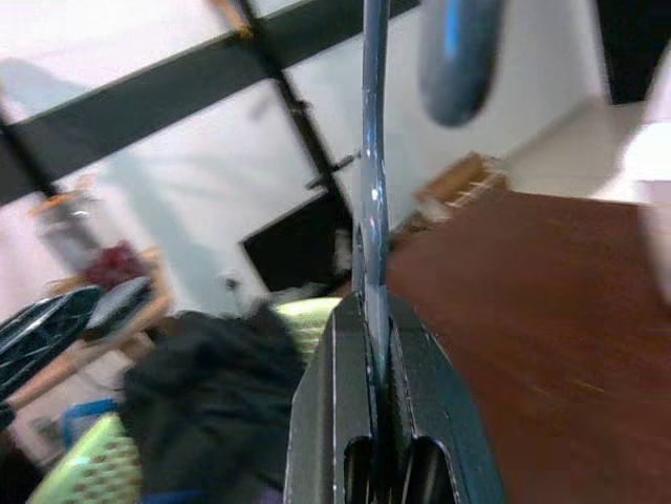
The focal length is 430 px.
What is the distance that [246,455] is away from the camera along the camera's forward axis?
0.281 m

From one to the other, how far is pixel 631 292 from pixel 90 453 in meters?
0.420

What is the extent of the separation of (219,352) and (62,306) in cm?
14.0

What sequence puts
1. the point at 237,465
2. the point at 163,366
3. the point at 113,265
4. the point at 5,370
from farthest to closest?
1. the point at 113,265
2. the point at 163,366
3. the point at 237,465
4. the point at 5,370

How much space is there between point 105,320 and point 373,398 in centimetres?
82.8

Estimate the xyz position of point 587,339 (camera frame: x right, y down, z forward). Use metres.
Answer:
(0.179, 0.070, 0.308)

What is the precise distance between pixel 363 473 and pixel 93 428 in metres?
0.333

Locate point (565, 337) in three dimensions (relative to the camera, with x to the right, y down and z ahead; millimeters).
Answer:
(168, 70, 319)

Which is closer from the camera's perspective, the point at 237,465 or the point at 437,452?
the point at 437,452

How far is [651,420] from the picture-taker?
242 mm

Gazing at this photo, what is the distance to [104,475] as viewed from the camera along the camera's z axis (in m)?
0.301

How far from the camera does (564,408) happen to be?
268mm

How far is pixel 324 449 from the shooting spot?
0.210ft

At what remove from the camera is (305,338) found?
0.366 meters

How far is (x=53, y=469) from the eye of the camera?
297 millimetres

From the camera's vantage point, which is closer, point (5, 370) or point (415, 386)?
point (415, 386)

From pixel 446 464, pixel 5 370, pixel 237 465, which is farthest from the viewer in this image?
pixel 237 465

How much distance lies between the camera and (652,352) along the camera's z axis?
277 mm

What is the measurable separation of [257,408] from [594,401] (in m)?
0.230

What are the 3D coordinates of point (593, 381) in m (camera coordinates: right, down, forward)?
(0.164, 0.090, 0.276)

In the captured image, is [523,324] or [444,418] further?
[523,324]

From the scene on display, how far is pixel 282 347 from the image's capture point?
366 mm
